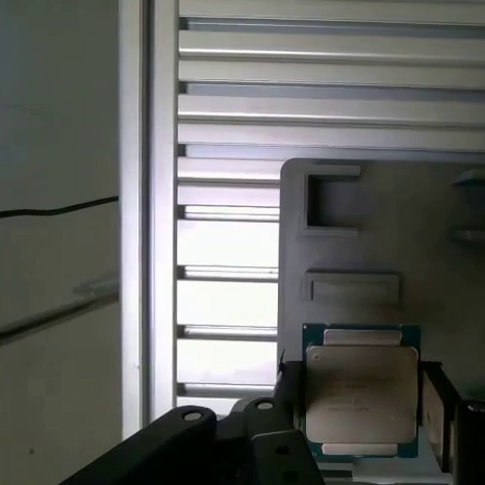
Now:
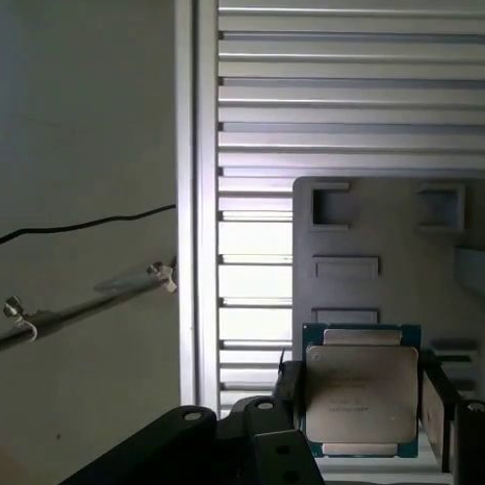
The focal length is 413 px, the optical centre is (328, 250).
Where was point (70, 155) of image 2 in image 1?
[47, 147]
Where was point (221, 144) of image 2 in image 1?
[182, 112]
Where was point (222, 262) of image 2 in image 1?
[183, 276]
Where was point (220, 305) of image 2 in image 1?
[179, 334]
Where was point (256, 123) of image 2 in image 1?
[231, 84]
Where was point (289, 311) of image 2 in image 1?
[273, 344]
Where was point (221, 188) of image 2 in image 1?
[181, 174]
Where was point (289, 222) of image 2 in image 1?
[275, 222]
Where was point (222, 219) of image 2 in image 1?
[183, 216]
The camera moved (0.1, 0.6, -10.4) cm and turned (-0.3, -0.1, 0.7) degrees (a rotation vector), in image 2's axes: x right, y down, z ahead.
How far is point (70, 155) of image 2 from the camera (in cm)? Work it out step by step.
Match in image 1: (47, 147)
Lens distortion: too large to triangulate
Depth ~ 118.9 cm
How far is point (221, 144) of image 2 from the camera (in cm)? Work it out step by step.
Match in image 1: (182, 112)
Lens distortion: small
Corrected for the turn = (182, 112) rotated by (0.3, 0.1, -0.7) degrees = (181, 111)
Disparity in x = 181 - 221 = -40 px
Pixels from centre = 181 - 328 = -147 px
Depth = (focal length * move right - pixels from centre * move ahead) / disparity = (413 * 0.1 - (-147) * (-10.4)) / (-40) = (41.3 - 1528.8) / (-40) = -1487.5 / (-40) = 37.2 cm
